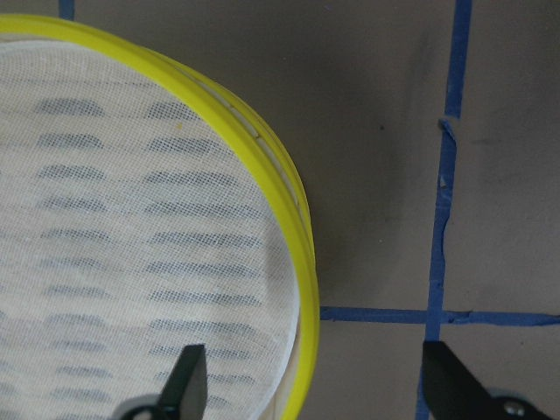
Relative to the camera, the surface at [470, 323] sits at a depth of 28 centimeters.
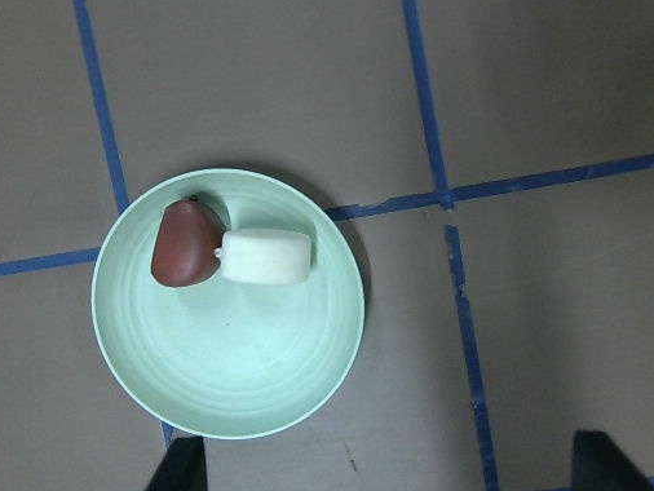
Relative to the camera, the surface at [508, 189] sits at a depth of 44 centimeters.
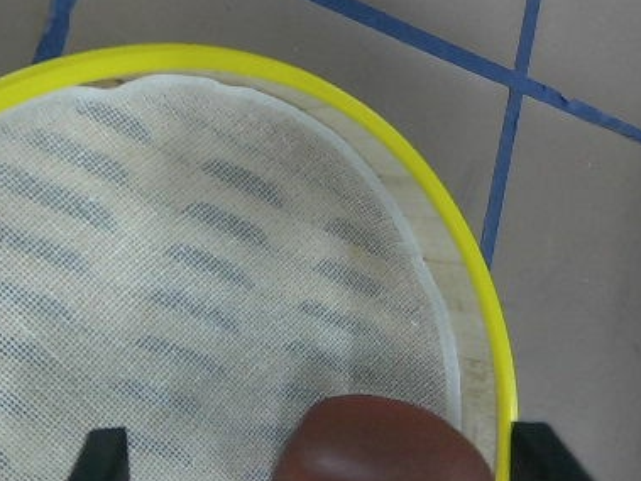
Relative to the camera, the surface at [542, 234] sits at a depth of 44 centimeters.
